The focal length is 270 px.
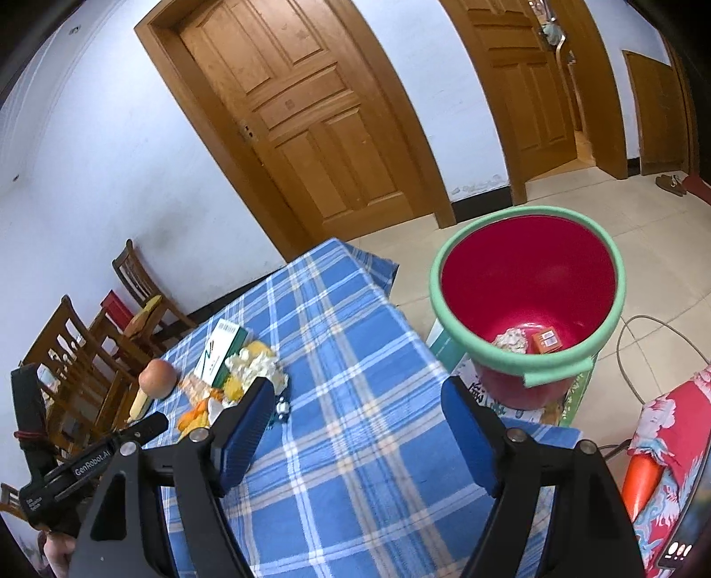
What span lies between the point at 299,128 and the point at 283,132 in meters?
0.092

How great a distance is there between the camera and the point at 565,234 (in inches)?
11.18

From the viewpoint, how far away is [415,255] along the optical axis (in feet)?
4.230

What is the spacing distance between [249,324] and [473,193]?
1.266 metres

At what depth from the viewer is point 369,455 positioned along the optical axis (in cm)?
18.9

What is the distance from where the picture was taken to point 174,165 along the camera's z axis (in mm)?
1107

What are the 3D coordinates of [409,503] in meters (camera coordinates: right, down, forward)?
(0.036, 0.131, 0.149)

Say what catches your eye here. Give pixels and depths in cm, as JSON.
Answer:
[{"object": "small orange box", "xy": [547, 341], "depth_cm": 37.3}, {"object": "crumpled wrapper", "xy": [511, 340], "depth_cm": 42.1}]

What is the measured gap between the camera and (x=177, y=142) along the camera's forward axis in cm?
101.4

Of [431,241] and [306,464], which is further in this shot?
[431,241]

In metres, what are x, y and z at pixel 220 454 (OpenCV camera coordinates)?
(-0.040, 0.043, 0.066)

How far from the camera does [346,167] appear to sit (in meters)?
1.371

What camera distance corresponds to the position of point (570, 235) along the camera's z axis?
0.278 metres

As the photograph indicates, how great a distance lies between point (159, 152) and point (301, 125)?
0.832m

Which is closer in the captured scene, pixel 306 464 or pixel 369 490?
pixel 369 490

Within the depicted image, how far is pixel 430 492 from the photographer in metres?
0.148

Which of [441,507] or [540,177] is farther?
[540,177]

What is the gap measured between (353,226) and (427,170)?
0.619m
